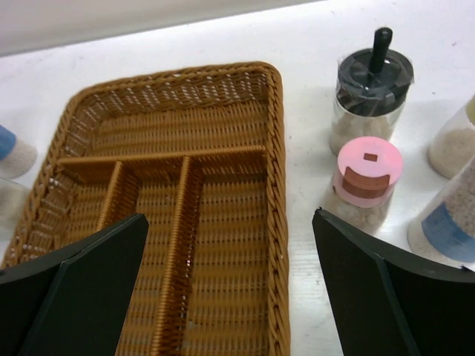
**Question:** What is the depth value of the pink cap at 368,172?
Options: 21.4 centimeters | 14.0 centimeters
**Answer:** 21.4 centimeters

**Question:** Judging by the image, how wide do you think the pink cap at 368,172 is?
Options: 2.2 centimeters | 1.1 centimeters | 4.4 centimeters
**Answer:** 4.4 centimeters

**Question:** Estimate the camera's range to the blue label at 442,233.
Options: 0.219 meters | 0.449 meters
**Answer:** 0.219 meters

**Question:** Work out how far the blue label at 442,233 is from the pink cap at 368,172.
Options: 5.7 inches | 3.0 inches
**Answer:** 3.0 inches

